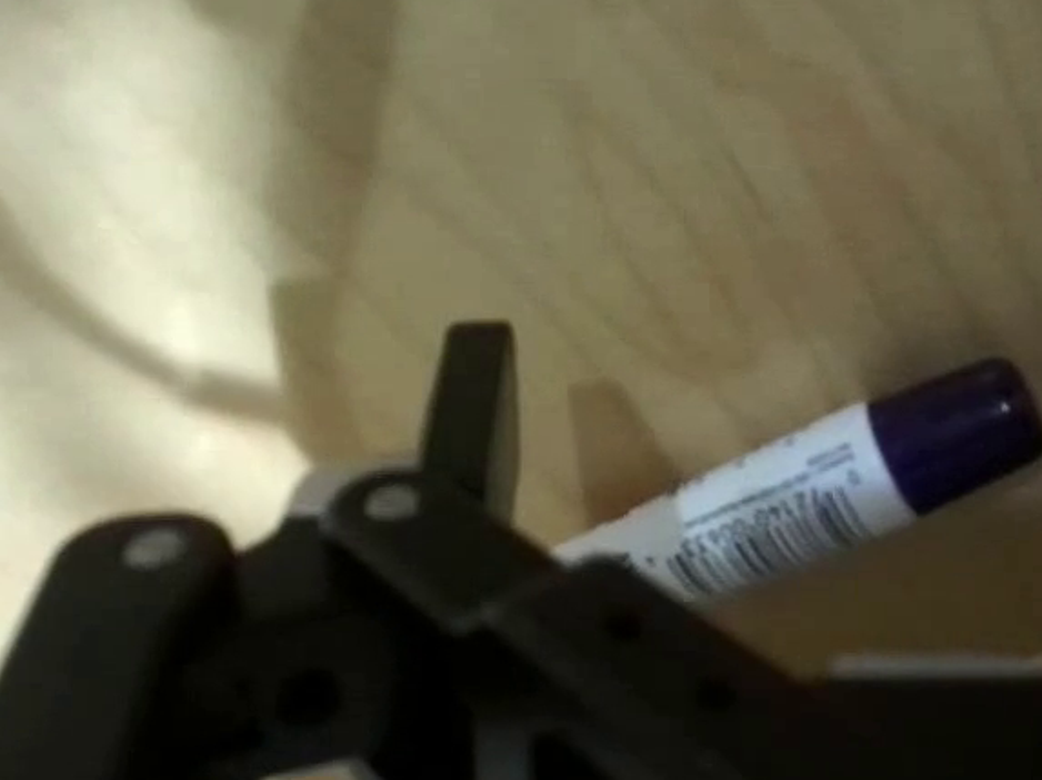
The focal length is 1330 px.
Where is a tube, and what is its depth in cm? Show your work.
Location: (810, 495)
Endpoints: (781, 439), (830, 555)
Size in pixels = sqrt((830 - 781)**2 + (555 - 439)**2) = 126 px
Physical size ~ 1.8 cm
Distance = focal length * physical size / size in pixels = 1330 * 1.8 / 126 = 19.0 cm
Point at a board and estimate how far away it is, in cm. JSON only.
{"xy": [737, 91], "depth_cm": 17.4}
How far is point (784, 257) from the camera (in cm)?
18.8
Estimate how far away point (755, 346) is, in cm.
19.7
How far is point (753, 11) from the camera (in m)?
0.168
